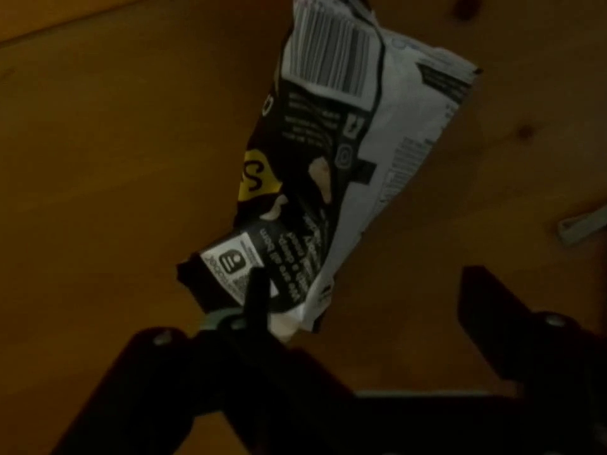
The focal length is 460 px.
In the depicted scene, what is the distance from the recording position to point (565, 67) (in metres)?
0.253

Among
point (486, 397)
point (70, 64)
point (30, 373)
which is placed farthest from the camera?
point (30, 373)

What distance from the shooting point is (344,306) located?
11.32 inches

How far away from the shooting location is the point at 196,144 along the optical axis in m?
0.241

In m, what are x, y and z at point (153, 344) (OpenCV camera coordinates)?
(-0.036, 0.028, 0.108)

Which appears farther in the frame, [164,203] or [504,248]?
[504,248]

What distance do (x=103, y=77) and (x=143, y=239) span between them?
86 mm

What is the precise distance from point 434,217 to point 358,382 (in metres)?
0.120

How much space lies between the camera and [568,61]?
252 mm

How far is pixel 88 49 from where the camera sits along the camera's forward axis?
0.717ft

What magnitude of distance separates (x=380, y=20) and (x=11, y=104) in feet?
0.610

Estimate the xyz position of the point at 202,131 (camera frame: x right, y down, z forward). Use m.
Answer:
(-0.052, -0.050, 0.239)

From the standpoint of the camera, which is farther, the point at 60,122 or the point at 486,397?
the point at 60,122

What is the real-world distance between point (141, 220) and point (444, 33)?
0.186m

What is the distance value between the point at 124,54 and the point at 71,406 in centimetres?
21.7

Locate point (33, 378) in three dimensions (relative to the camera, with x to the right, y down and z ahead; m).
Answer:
(-0.166, 0.093, 0.277)

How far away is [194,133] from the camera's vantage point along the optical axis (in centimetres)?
23.9

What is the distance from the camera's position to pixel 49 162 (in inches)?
9.22

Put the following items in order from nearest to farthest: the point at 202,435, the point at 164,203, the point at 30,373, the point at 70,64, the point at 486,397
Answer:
1. the point at 486,397
2. the point at 70,64
3. the point at 164,203
4. the point at 30,373
5. the point at 202,435

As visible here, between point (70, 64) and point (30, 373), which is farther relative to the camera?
point (30, 373)

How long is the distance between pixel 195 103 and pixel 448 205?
0.153 m

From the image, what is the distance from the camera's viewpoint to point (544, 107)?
26.0 cm

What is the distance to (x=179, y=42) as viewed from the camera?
0.731 ft
